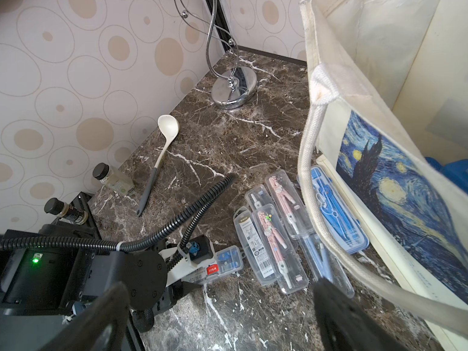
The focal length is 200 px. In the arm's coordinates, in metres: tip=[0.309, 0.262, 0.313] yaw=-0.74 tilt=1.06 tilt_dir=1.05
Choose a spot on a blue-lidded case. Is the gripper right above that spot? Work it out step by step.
Blue-lidded case: pixel (345, 228)
Going straight down, the gripper lands at: (288, 306)
Gap right in the image ~ 0.109 m
Gap up in the image ~ 0.103 m
Image right, in the arm's axes = (cos(yaw), sin(yaw)) = (cos(-0.74), sin(-0.74)) = (0.738, -0.674)
Image up, in the arm's axes = (-sin(yaw), cos(yaw)) = (0.674, 0.738)
Move = gap right * image right + gap up * image up = 0.109 * (0.738, -0.674) + 0.103 * (0.674, 0.738) = (0.150, 0.003) m
Goal = tip + move = (0.309, 0.262) + (0.150, 0.003) = (0.459, 0.265) m
Length of the move = sqrt(0.150**2 + 0.003**2) = 0.150 m
Lined up (within 0.02 m)? 0.150 >= 0.02, so no
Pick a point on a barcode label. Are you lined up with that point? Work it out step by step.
Barcode label: pixel (258, 249)
Going straight down, the gripper lands at: (288, 306)
Gap right in the image ~ -0.038 m
Gap up in the image ~ 0.085 m
Image right, in the arm's axes = (cos(yaw), sin(yaw)) = (cos(-0.74), sin(-0.74)) = (0.738, -0.674)
Image up, in the arm's axes = (-sin(yaw), cos(yaw)) = (0.674, 0.738)
Move = gap right * image right + gap up * image up = -0.038 * (0.738, -0.674) + 0.085 * (0.674, 0.738) = (0.029, 0.088) m
Goal = tip + move = (0.309, 0.262) + (0.029, 0.088) = (0.338, 0.350) m
Length of the move = sqrt(0.029**2 + 0.088**2) = 0.093 m
Lined up (within 0.02 m)? 0.093 >= 0.02, so no
